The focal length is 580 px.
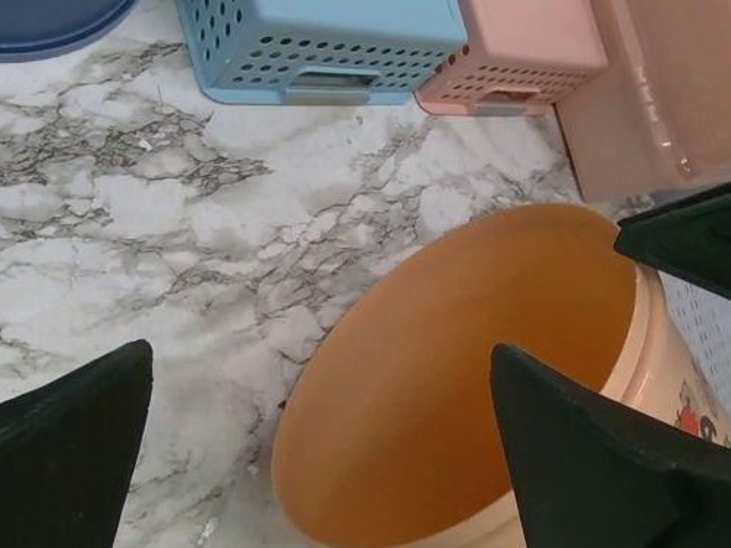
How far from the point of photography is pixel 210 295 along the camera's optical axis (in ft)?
1.23

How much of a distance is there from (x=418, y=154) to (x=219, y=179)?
0.20 m

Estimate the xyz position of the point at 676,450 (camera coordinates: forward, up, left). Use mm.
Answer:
(80, -24, -43)

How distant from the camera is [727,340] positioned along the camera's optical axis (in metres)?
0.58

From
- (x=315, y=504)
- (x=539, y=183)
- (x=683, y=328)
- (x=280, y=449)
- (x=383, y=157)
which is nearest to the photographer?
(x=315, y=504)

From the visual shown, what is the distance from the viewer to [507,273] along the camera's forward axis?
0.36 metres

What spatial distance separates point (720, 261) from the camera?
0.24m

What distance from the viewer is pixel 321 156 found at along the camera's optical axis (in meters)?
0.45

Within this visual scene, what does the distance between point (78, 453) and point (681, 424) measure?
0.24m

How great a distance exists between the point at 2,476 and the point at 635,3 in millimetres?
642

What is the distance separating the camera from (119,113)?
1.200 feet

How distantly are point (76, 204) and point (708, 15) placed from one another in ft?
1.78

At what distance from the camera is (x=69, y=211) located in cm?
33.5

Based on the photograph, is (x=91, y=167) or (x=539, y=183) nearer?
(x=91, y=167)

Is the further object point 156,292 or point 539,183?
point 539,183

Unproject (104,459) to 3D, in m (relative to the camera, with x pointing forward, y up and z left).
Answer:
(0.116, -0.039, 0.054)

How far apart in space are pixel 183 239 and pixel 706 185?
507 mm

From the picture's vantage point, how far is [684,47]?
535 mm

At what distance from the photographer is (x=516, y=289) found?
1.159 ft

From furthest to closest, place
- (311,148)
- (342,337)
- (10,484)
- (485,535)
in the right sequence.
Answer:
1. (311,148)
2. (342,337)
3. (485,535)
4. (10,484)

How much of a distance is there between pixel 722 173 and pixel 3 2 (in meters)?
0.60

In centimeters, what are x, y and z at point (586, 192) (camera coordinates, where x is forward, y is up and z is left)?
(65.0, 9.1, -24.7)
